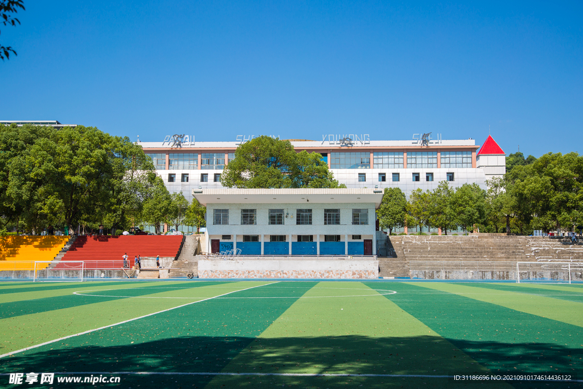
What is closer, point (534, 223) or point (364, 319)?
point (364, 319)

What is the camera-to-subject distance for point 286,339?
8672 mm

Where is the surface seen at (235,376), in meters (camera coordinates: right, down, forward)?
(-0.79, 2.57, 6.18)

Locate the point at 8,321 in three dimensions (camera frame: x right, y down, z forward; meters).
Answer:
(-7.05, 3.17, 10.88)

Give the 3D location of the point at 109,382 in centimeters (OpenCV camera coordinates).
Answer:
(-248, 255, 593)

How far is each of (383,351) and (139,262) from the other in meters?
37.5

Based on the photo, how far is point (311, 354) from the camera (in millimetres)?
7383

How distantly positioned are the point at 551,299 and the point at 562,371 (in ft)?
38.6

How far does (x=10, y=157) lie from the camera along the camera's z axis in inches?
1855

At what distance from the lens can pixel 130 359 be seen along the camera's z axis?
7.04 m

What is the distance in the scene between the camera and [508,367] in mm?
6629

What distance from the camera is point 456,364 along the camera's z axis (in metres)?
6.77

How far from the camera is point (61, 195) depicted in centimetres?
4847

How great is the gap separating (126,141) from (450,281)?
145ft

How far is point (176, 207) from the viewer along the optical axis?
6894cm

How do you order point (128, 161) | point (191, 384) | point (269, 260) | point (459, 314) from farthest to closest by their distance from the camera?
point (128, 161) → point (269, 260) → point (459, 314) → point (191, 384)

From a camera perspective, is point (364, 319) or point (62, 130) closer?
point (364, 319)

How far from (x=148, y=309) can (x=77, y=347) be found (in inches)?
208

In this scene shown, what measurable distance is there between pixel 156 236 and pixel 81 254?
868 centimetres

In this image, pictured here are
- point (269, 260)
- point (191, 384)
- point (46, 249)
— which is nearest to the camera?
point (191, 384)

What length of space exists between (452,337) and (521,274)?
1176 inches

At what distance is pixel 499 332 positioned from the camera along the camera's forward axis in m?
9.28
